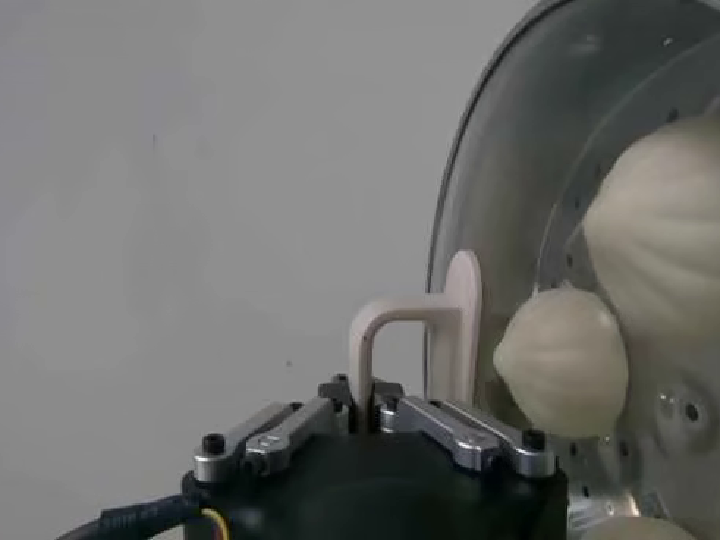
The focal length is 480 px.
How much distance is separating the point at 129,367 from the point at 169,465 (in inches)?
4.51

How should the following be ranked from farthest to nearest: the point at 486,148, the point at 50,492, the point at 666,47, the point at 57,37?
the point at 50,492
the point at 57,37
the point at 486,148
the point at 666,47

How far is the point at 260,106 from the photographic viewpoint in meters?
0.472

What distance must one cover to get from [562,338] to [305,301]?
302mm

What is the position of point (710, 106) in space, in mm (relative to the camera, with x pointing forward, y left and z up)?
(197, -138, 64)

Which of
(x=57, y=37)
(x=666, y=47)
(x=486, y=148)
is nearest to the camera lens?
(x=666, y=47)

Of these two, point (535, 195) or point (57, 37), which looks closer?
point (535, 195)

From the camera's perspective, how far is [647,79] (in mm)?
215

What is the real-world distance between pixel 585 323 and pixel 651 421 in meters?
0.051

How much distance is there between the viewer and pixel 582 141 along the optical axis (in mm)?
253

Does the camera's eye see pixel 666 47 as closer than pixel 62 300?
Yes

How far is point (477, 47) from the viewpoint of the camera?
0.488 metres

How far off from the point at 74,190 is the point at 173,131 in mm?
117

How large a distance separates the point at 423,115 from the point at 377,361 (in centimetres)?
25.8

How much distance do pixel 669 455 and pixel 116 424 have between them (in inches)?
19.15

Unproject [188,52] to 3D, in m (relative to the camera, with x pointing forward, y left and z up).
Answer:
(0.459, 0.167, 0.211)

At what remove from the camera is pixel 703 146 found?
0.517ft

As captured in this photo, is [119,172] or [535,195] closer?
[535,195]

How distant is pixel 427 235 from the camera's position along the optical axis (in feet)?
1.658

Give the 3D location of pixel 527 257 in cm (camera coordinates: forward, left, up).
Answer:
(30.3, -10.2, 0.8)

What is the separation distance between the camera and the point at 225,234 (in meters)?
0.482

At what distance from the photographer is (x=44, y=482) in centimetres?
49.0

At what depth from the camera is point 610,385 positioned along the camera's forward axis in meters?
0.228
